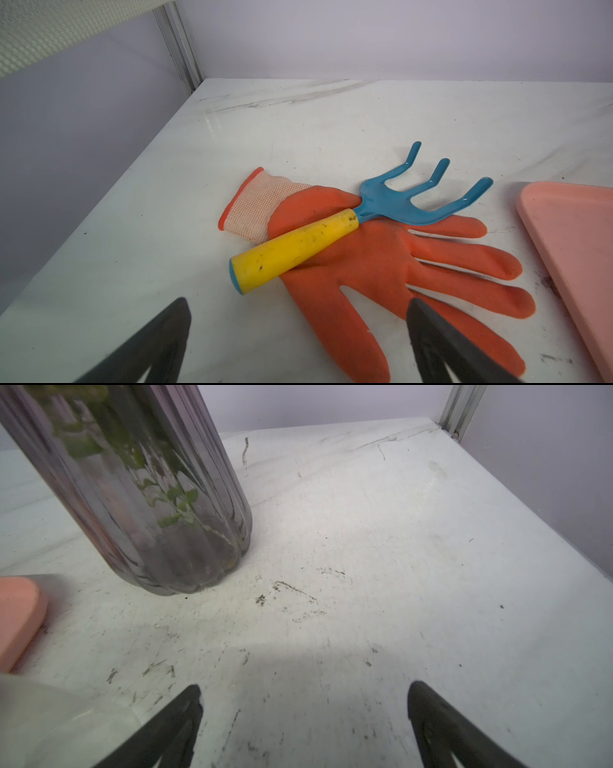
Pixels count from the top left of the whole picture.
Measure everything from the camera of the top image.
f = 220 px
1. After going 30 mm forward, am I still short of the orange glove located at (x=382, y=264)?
yes
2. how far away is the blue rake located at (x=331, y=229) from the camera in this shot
It's roughly 162 mm from the lens.
